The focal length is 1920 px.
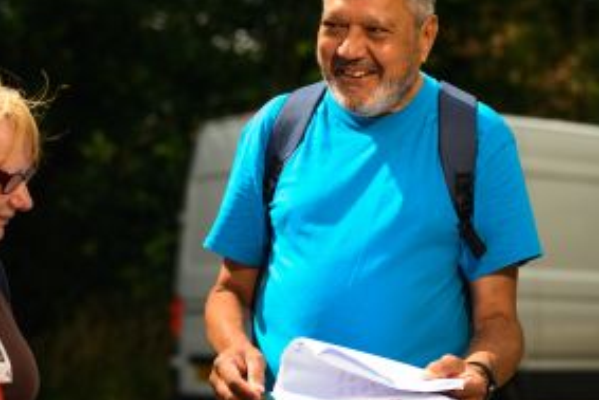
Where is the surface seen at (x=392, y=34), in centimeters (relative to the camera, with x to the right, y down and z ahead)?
(19, -33, 382)

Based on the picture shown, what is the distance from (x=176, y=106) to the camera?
52.3 feet

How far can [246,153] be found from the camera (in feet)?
12.8

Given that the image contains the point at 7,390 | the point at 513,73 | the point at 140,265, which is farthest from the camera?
the point at 513,73

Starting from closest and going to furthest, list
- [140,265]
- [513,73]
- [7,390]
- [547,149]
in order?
1. [7,390]
2. [547,149]
3. [140,265]
4. [513,73]

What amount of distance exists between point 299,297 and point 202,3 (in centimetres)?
1209

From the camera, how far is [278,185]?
3.84 m

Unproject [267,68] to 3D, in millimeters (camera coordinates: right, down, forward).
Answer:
(-275, -1136, 16648)

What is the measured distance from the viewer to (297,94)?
3.92m

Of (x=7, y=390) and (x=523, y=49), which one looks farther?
(x=523, y=49)

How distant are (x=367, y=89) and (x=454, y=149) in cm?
21

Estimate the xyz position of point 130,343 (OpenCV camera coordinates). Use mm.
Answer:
(-1476, 1253, 16857)

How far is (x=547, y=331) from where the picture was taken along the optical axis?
488 inches

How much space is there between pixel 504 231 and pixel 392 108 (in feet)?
1.11

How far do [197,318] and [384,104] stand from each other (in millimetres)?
8384

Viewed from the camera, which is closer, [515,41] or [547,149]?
[547,149]

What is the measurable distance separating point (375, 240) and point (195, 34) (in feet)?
39.9

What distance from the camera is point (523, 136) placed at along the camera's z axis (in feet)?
40.5

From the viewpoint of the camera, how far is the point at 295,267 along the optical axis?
12.4 ft

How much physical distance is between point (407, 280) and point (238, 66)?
12795 millimetres

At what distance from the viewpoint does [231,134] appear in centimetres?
1227

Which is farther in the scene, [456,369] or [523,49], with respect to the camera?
[523,49]

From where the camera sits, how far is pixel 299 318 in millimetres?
3753
